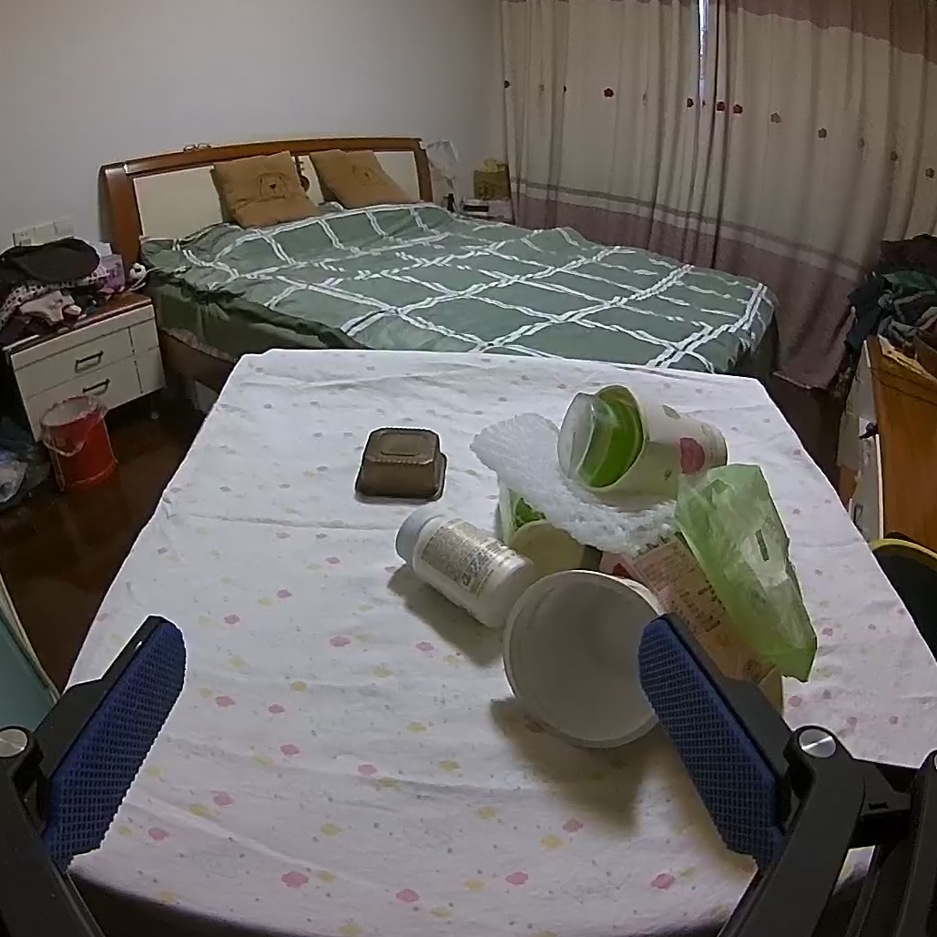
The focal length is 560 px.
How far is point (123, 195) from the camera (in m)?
1.879
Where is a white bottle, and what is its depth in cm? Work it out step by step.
Pixel: (457, 559)
Edge pixels: (440, 592), (484, 530)
Size in the image = sqrt((484 - 440)**2 + (592 - 530)**2) = 76 px
Real size ~ 4.5 cm
Distance = focal length * real size / size in the image = 560 * 4.5 / 76 = 33.2 cm
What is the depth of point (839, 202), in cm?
201.7
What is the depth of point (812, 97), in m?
1.843
